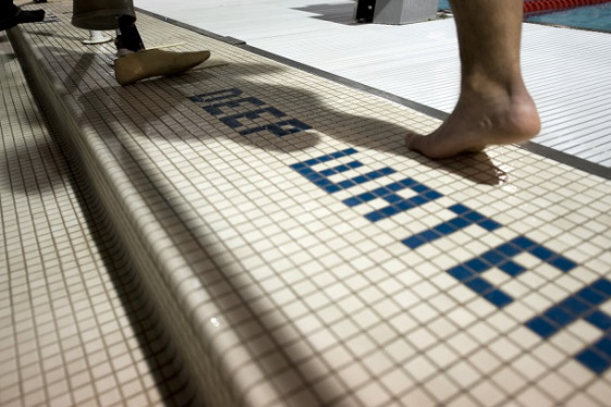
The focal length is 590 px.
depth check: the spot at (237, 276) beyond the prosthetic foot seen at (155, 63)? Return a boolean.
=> false
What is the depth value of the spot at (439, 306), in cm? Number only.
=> 76.5
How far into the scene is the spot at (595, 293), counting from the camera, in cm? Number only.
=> 77.9
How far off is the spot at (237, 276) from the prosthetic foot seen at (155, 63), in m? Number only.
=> 0.893
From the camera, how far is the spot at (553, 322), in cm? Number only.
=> 74.2
